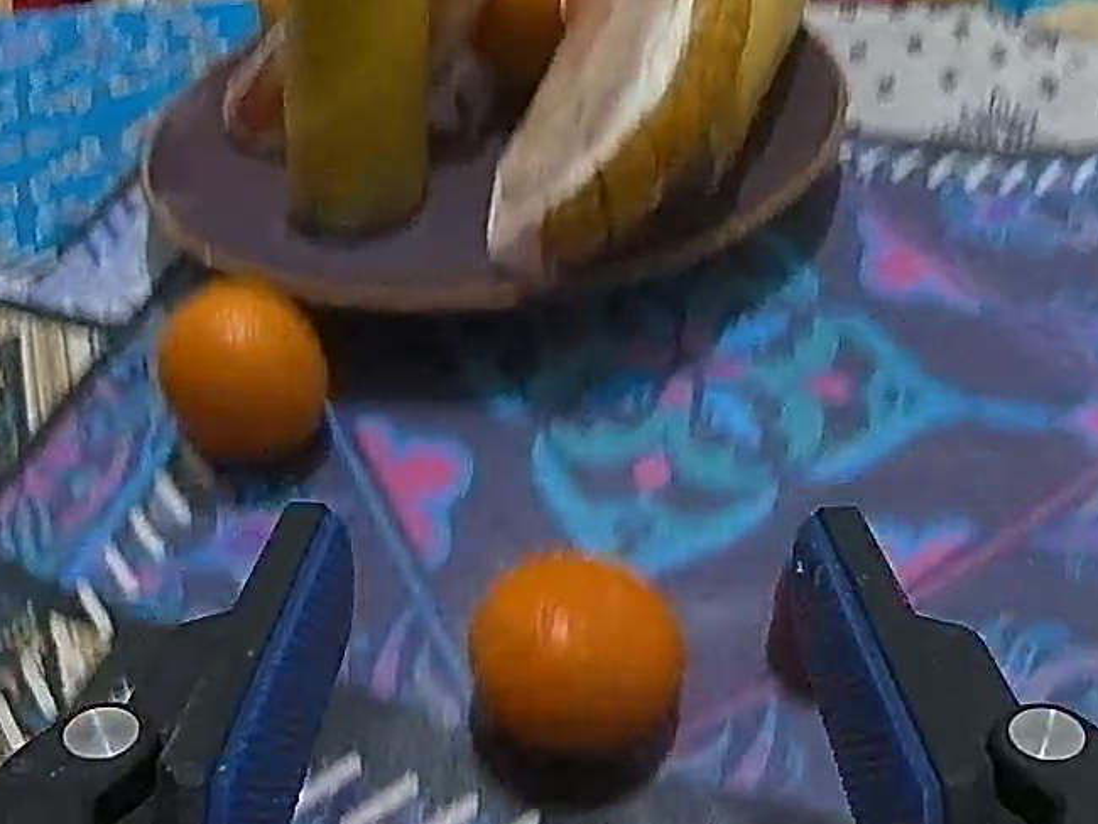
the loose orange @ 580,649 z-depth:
5.8 in.
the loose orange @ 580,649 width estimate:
1.3 in.
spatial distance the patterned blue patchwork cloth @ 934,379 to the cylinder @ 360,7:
6.1 in.
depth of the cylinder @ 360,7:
9.4 in.
